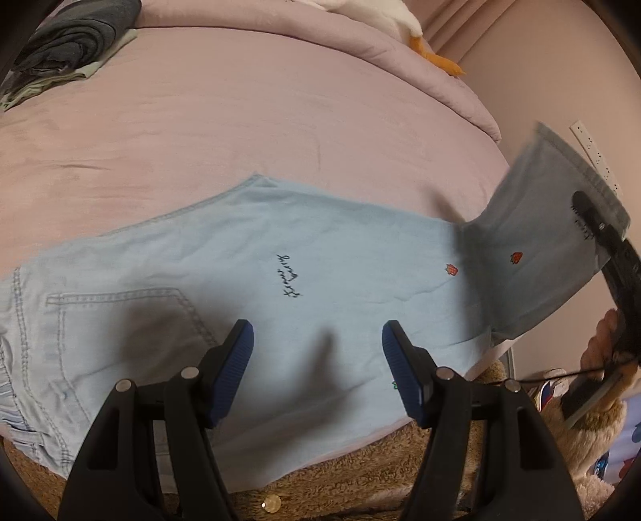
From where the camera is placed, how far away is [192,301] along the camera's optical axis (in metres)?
0.132

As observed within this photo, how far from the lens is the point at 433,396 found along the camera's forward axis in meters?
0.066

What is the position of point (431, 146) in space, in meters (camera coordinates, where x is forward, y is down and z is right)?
(0.361, -0.201, 0.192)

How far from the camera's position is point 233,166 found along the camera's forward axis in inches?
7.30

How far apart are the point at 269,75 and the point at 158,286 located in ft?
0.990

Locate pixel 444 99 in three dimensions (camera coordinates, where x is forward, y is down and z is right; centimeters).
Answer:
(52.8, -46.6, 35.7)

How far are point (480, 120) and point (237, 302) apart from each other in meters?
0.916

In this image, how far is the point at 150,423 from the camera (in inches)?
2.12

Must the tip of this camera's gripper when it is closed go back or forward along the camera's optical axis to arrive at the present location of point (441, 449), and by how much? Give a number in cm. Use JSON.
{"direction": "back", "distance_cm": 8.9}

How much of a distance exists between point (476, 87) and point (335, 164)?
151.3cm

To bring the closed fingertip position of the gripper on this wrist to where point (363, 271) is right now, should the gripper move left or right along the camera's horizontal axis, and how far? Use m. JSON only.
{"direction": "right", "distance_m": 0.034}

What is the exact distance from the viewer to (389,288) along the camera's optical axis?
19.9cm

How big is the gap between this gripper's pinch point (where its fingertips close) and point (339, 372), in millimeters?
48

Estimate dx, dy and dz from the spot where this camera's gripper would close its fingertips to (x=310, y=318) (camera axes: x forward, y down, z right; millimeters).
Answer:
(31, 2, -6)

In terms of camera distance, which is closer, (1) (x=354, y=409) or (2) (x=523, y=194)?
(1) (x=354, y=409)

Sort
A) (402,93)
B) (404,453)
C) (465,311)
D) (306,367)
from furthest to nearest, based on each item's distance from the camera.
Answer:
1. (402,93)
2. (465,311)
3. (404,453)
4. (306,367)

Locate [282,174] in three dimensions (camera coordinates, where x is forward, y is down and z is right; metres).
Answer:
(0.203, -0.077, -0.032)

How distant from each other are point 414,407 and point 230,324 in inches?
4.37

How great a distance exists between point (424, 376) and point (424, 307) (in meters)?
0.150

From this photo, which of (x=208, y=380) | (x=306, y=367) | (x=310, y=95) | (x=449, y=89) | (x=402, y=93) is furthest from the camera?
(x=449, y=89)

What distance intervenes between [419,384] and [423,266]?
178mm

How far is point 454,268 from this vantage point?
250 mm

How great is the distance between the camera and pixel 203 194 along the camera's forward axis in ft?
0.543

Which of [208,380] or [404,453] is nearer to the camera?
[208,380]

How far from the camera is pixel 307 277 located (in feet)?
0.563

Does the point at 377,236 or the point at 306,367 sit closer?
the point at 306,367

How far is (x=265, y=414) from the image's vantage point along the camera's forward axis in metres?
0.126
